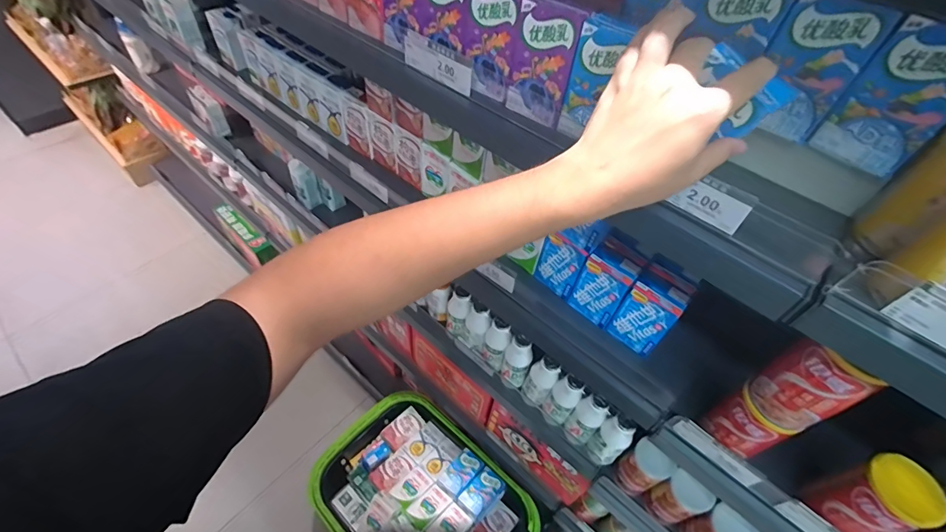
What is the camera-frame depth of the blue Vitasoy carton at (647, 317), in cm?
56.7
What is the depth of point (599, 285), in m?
0.57
